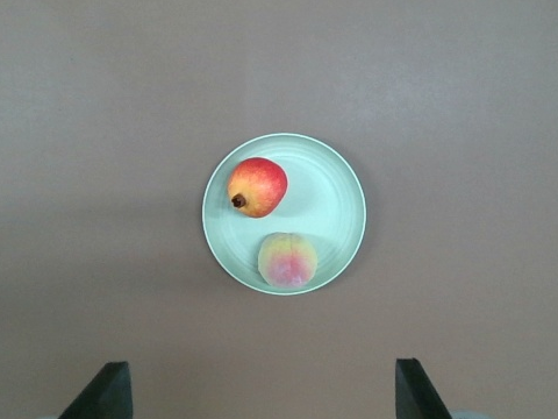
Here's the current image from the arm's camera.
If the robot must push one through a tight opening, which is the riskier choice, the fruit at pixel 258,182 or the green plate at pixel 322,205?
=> the green plate
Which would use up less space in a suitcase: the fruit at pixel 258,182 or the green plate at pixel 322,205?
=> the fruit
